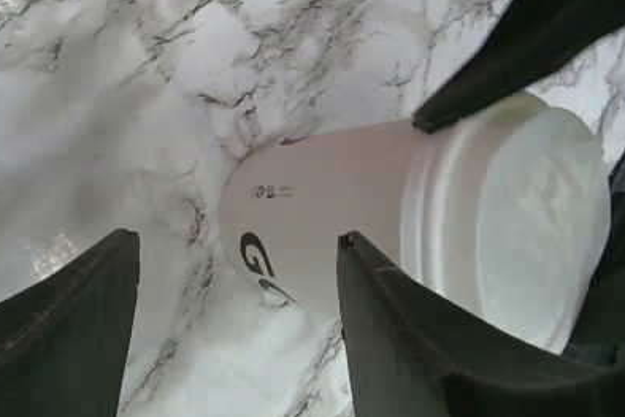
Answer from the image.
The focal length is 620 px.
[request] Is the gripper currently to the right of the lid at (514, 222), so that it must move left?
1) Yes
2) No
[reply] 2)
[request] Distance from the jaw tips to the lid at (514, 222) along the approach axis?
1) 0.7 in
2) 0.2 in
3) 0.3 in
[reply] 1)
